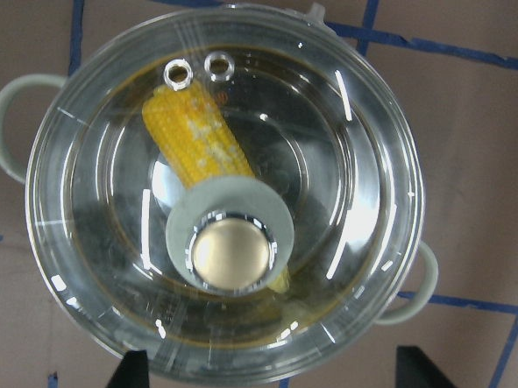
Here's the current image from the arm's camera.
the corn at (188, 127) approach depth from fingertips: 12.9 cm
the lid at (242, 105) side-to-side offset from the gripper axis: Left: 1.0 cm
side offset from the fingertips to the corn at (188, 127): Left: 4.8 cm
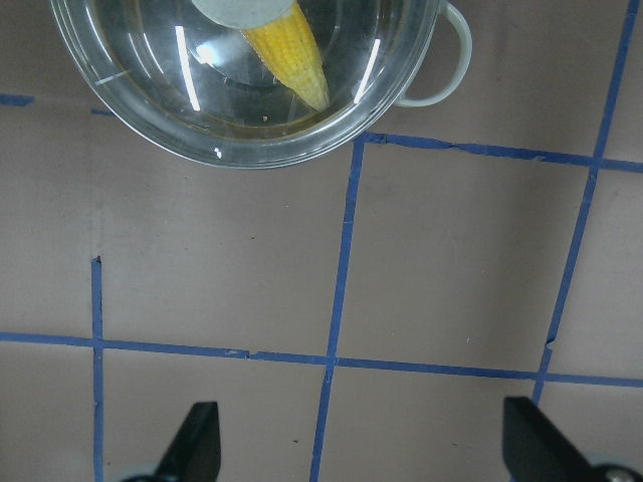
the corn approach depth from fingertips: 19.2 cm
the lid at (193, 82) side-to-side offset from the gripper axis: Left: 12.3 cm
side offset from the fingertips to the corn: Left: 4.1 cm
